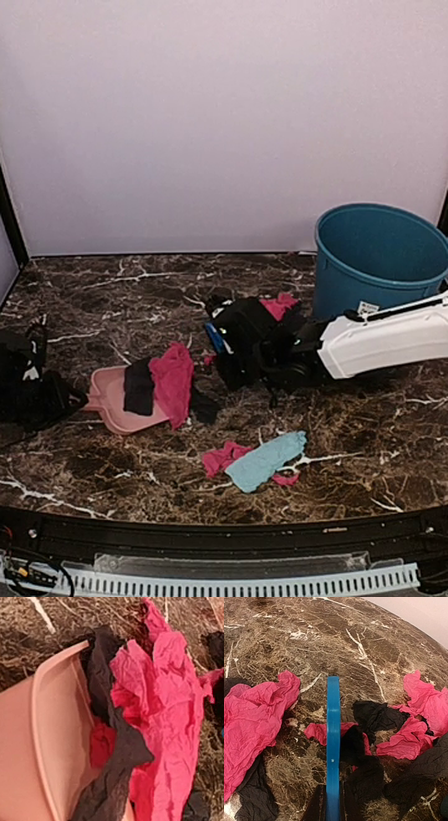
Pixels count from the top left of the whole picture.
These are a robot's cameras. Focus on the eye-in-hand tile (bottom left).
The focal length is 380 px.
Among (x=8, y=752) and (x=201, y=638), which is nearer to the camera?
(x=8, y=752)

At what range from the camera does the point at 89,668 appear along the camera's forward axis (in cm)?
21.4

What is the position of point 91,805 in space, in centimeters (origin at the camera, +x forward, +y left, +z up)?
(18.8, 1.0, -4.9)

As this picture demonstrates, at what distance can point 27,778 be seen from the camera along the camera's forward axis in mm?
116

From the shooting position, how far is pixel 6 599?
20.3 cm

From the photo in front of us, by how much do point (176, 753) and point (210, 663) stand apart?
15.0cm

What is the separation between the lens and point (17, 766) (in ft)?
0.39

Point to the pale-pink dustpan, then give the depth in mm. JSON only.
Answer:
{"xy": [25, 765], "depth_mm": 117}

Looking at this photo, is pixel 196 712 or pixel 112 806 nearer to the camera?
pixel 112 806

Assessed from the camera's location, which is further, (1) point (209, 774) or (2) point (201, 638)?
(2) point (201, 638)

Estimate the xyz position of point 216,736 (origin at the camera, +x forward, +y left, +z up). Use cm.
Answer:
(34.1, -9.8, -2.3)

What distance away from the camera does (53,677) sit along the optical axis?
0.20 metres

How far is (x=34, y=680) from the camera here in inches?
5.10

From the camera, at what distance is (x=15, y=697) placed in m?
0.13

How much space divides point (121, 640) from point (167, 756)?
0.291 feet

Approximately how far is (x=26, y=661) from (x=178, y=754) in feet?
0.37

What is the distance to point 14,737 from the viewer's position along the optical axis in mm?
121
